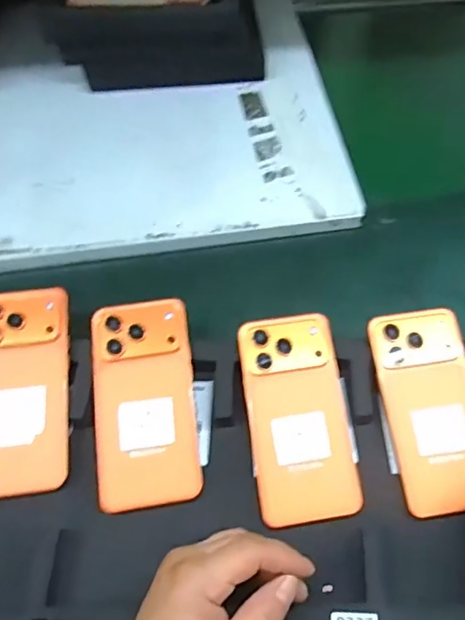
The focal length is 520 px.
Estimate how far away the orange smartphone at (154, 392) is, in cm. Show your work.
Edge pixels: (133, 303), (152, 507)
Physical size parallel to the image plane ≈ 16.3 cm
Size in the image = √((152 - 133)² + (507 - 303)²) = 205 px
Depth = focal length · physical size / size in the image = 520 · 16.3 / 205 = 41.3 cm
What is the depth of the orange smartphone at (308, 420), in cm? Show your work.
Edge pixels: (280, 318), (314, 522)
Physical size parallel to the image plane ≈ 16.5 cm
Size in the image = √((314 - 280)² + (522 - 318)²) = 207 px
Depth = focal length · physical size / size in the image = 520 · 16.5 / 207 = 41.4 cm
